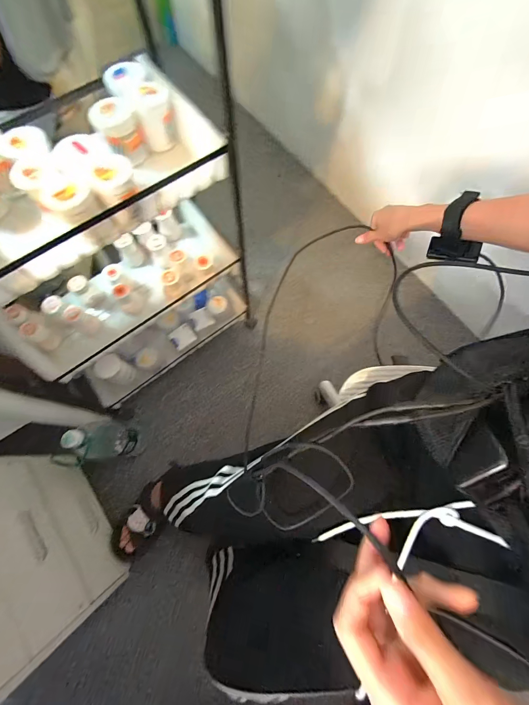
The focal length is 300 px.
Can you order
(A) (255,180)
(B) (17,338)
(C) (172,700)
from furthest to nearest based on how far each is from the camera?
(A) (255,180)
(C) (172,700)
(B) (17,338)

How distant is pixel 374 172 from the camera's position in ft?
3.290

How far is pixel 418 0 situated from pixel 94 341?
39.75 inches

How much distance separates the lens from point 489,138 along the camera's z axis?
0.775 meters

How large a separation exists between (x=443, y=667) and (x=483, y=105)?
101.6 centimetres

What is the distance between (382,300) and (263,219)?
1.763ft

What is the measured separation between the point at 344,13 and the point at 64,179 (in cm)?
106.5

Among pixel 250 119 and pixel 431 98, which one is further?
pixel 250 119

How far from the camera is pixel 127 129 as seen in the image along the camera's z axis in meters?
0.433

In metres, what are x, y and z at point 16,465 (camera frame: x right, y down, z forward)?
(-0.537, 0.245, 0.652)

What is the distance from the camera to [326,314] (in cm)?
105.9

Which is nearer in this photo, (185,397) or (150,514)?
(150,514)

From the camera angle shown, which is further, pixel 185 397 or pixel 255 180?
pixel 255 180

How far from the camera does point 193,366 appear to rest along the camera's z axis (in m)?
0.963

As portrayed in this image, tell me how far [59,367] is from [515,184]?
1.296m

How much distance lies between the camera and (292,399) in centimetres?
95.3

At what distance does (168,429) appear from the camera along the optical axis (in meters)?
0.930

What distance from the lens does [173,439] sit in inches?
36.18

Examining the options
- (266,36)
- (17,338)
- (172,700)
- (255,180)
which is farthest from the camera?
(255,180)

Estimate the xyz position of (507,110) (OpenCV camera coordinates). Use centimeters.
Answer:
(57.9, -57.7, 71.6)

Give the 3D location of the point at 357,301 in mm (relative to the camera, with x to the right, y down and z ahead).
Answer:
(326, -178, 1054)

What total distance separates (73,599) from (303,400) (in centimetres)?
69.6

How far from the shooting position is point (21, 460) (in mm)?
671
